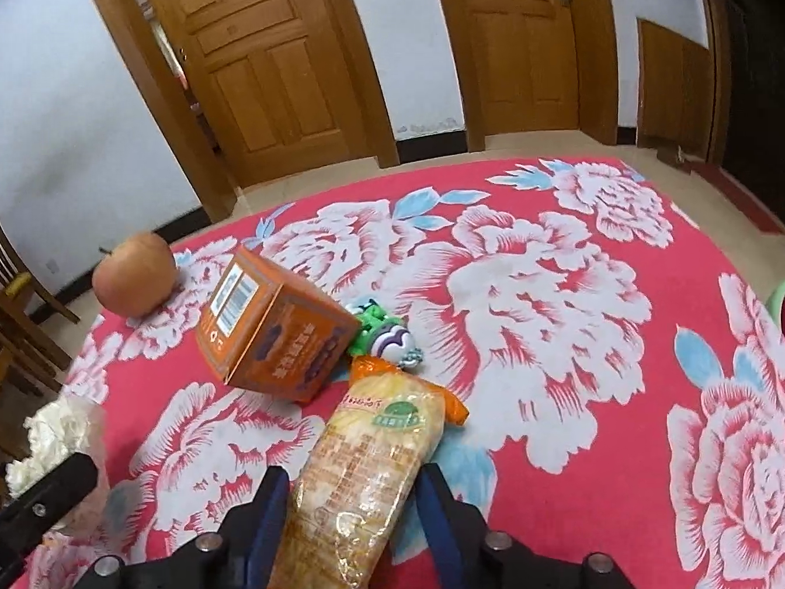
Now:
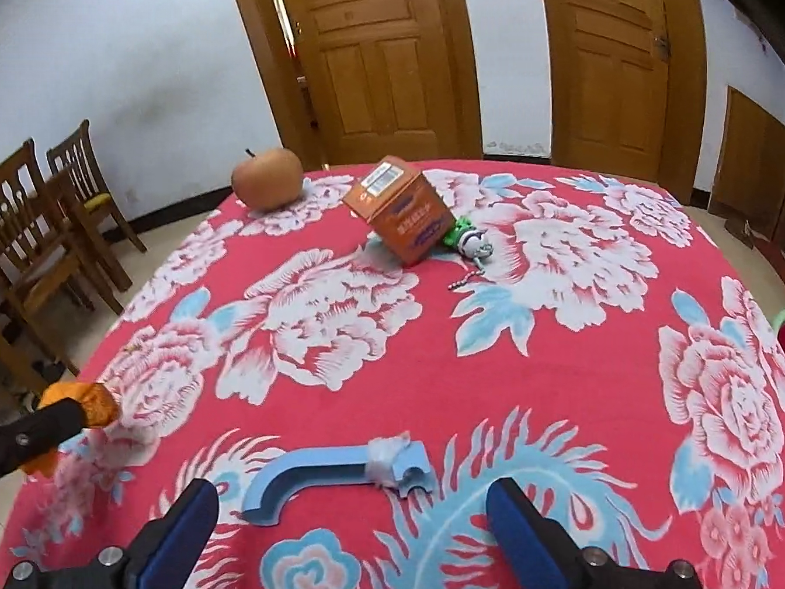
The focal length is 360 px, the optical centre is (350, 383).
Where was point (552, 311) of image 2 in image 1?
[521, 444]
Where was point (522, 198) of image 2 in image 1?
[451, 226]
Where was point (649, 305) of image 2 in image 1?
[650, 378]
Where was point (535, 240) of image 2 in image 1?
[482, 304]
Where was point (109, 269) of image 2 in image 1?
[45, 350]
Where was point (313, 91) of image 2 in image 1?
[209, 115]
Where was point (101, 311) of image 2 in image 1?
[49, 395]
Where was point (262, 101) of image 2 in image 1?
[158, 140]
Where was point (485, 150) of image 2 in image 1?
[396, 136]
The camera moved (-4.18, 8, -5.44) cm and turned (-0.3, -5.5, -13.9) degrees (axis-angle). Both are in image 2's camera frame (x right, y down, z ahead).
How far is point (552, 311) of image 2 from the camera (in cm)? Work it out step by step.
Match in image 1: (521, 444)
Lens distortion: too large to triangulate
Depth ~ 17.4 cm
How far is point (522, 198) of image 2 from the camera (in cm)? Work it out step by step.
Match in image 1: (451, 226)
Lens distortion: too large to triangulate
Depth ~ 25.8 cm
